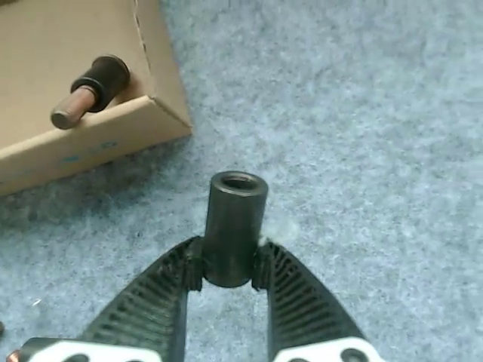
Input: Please tell me the depth of the dark sleeve as seen from the camera. A rough figure will do.
Output: 10 cm
Input: Let's figure out how wide the dark sleeve is. A rough figure will do.
Output: 2 cm
